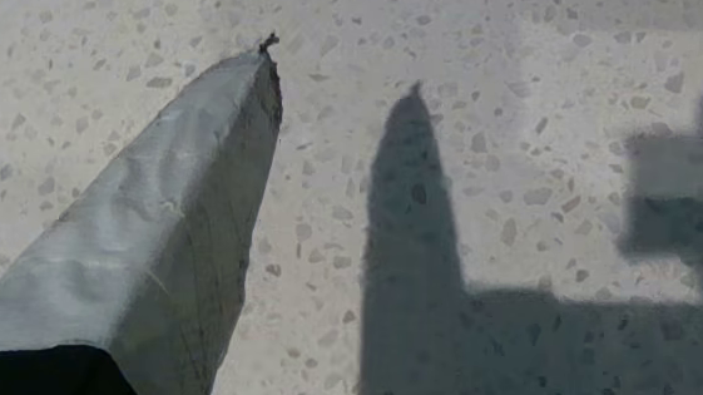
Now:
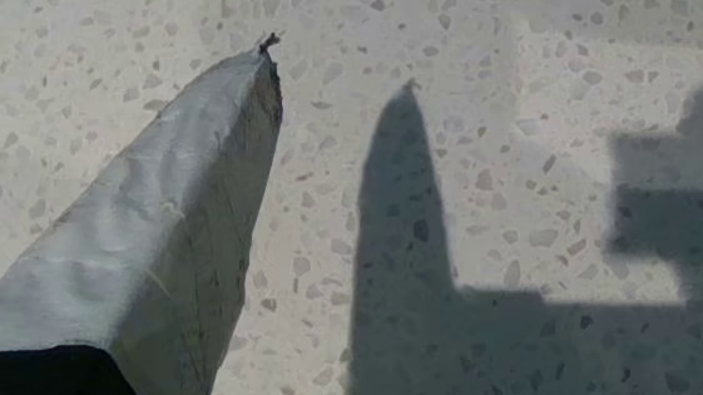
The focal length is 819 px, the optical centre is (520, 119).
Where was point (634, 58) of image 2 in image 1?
[622, 20]
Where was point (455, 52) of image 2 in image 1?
[447, 20]
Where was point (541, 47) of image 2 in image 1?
[531, 12]
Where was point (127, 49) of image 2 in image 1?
[128, 30]
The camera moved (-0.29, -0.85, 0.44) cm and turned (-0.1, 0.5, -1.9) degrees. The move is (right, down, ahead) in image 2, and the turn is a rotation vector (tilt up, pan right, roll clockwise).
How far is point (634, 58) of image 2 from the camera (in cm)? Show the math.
In image 1: (622, 20)
Lens distortion: small
Without the rotation = (622, 20) rotated by (0.1, -0.5, 1.9) degrees = (618, 22)
Shift in y = 22 − 58 = -36 px
Pixels from centre = 22 − 119 = -97 px
Depth = (focal length × move down − pixels from centre × move ahead) ÷ shift = (819 × (-0.85) − (-97) × 0.44) ÷ (-36) = (-696.15 − (-42.68)) ÷ (-36) = -653.47 ÷ (-36) = 18.2 cm
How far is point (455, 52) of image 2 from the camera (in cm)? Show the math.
In image 1: (447, 20)
Lens distortion: small
Without the rotation = (447, 20) rotated by (0.1, -0.5, 1.9) degrees = (443, 16)
Shift in y = 16 − 52 = -36 px
Pixels from centre = 16 − 119 = -103 px
Depth = (focal length × move down − pixels from centre × move ahead) ÷ shift = (819 × (-0.85) − (-103) × 0.44) ÷ (-36) = (-696.15 − (-45.32)) ÷ (-36) = -650.83 ÷ (-36) = 18.1 cm
